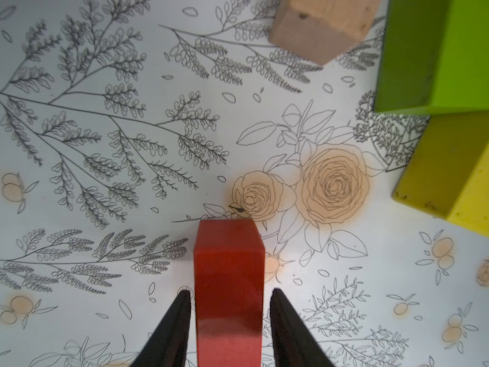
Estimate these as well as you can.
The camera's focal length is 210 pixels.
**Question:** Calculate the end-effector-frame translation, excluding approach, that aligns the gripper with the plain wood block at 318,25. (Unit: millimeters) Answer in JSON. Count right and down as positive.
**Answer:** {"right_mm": 31, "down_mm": -101}

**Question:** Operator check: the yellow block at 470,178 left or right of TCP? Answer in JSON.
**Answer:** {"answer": "right"}

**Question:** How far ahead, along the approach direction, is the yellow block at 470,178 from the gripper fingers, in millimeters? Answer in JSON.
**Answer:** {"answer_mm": 12}

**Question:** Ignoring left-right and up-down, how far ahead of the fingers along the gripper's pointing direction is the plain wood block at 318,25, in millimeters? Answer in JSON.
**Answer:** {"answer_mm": 24}

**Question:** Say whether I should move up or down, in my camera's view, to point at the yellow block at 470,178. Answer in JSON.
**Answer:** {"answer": "up"}

